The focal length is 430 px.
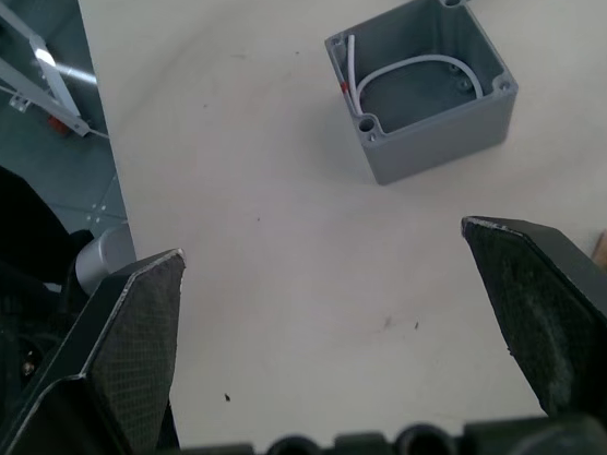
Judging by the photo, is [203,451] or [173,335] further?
[173,335]

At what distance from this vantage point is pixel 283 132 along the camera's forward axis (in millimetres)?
275

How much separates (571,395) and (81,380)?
74 mm

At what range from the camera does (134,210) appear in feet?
0.947

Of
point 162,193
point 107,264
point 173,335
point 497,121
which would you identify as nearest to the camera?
point 173,335

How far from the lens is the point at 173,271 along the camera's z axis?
10.1cm

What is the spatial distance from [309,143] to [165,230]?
108 millimetres

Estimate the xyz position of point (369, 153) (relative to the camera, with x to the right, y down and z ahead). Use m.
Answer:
(0.031, -0.035, 0.199)

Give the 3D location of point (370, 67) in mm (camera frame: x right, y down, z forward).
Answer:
(38, -90, 236)

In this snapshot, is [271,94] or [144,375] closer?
[144,375]

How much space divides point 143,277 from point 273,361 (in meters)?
0.151

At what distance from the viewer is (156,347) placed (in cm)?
8.2

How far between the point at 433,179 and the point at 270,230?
3.75 inches

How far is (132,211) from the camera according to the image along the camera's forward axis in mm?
289

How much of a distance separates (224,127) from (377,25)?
4.93 inches

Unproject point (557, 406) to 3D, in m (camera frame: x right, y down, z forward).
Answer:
(0.042, 0.029, 0.071)

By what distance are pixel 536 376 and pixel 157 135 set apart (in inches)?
11.46

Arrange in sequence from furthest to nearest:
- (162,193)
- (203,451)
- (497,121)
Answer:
(162,193) → (497,121) → (203,451)

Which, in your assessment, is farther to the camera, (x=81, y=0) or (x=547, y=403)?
(x=81, y=0)

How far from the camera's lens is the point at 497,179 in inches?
8.67

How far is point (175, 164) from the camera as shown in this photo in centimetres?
29.4

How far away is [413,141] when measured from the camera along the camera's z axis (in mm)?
198

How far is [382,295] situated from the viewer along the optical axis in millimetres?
216
